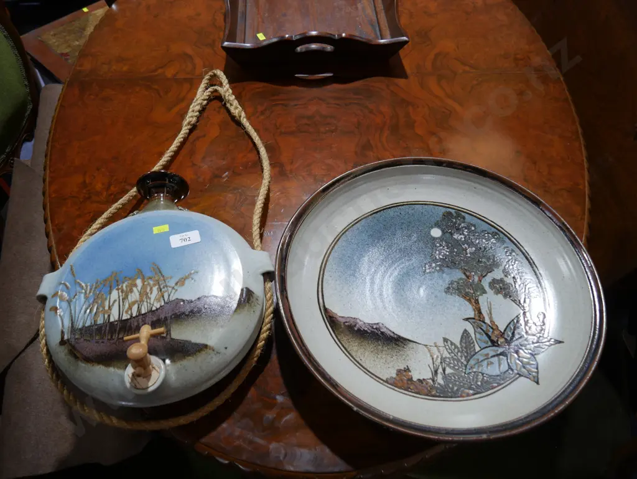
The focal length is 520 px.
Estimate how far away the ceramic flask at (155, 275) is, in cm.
67.9
